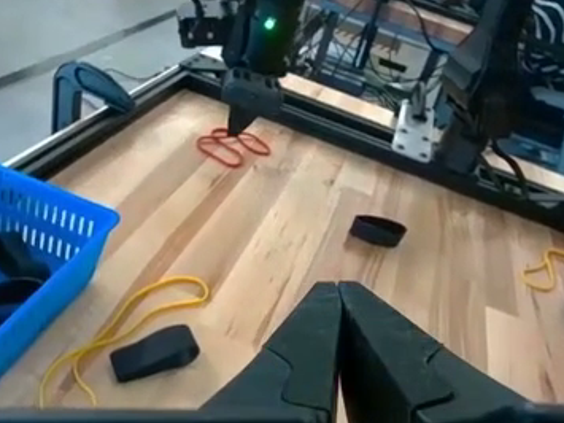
How far off is the point at 45,29 from whoever took this picture?
(a) 1.727 m (b) 2.938 m

(b)

Estimate depth: the point at 499,279.
(a) 0.511 m (b) 0.129 m (c) 0.257 m

(a)

What distance is the point at 560,58 from the camera at?
(a) 1.673 m (b) 2.590 m

(a)

What is the distance between the camera and the point at 172,396?
(a) 0.156 m (b) 0.320 m

(b)

I'd like the distance from the camera to the point at 139,391.
(a) 0.528 m (b) 0.190 m (c) 0.317 m

(c)

Which is farther away in this picture, the point at 542,242 or the point at 312,35?
(a) the point at 542,242 (b) the point at 312,35

(b)

